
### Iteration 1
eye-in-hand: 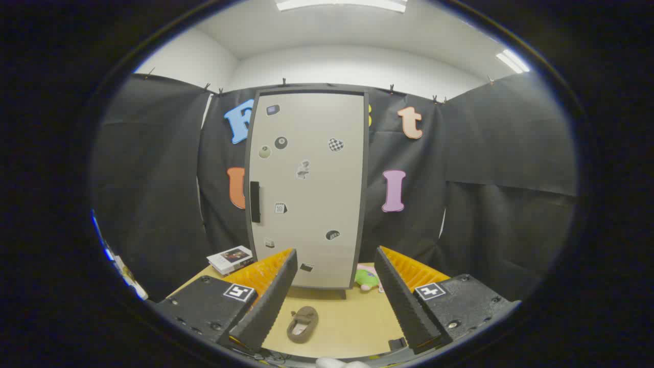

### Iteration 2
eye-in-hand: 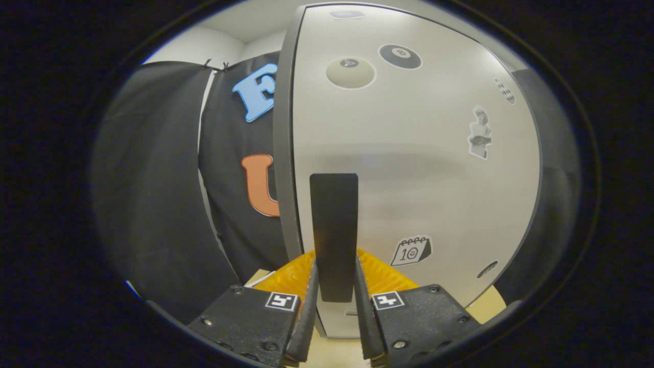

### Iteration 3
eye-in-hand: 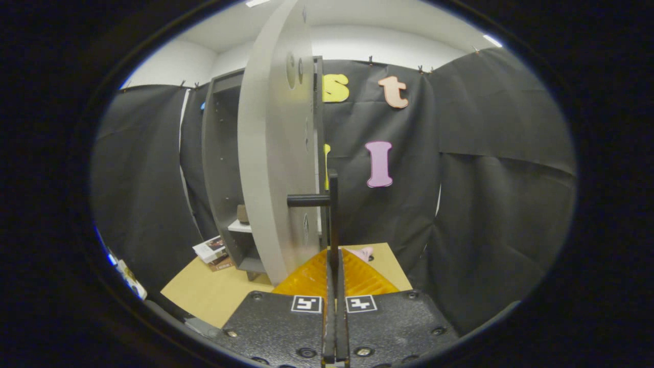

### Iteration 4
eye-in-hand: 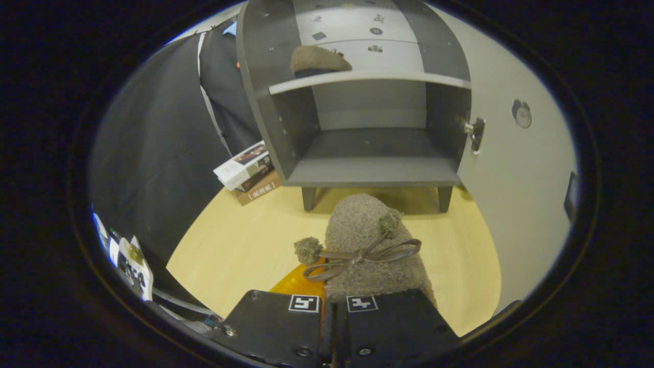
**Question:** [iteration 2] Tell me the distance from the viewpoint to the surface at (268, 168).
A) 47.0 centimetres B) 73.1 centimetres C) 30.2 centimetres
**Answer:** B)

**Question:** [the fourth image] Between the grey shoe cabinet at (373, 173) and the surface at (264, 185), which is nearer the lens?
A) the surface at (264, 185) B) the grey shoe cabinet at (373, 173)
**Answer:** B)

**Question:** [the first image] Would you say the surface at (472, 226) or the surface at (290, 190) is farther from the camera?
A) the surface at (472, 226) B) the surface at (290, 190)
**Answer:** A)

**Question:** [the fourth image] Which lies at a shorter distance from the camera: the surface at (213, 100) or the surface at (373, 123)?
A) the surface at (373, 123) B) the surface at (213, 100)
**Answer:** A)

